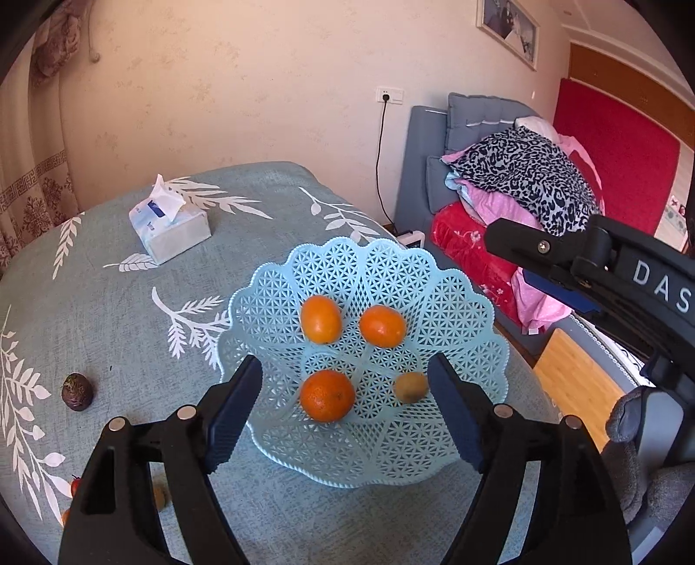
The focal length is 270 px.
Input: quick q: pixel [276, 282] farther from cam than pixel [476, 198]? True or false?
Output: false
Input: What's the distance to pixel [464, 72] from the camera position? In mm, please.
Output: Roughly 1189 millimetres from the viewpoint.
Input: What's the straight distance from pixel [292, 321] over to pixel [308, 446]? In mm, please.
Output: Somewhere around 116 millimetres.
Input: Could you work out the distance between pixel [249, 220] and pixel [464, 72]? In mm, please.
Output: roughly 1791 millimetres
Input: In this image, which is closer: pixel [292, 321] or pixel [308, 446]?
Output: Pixel [308, 446].
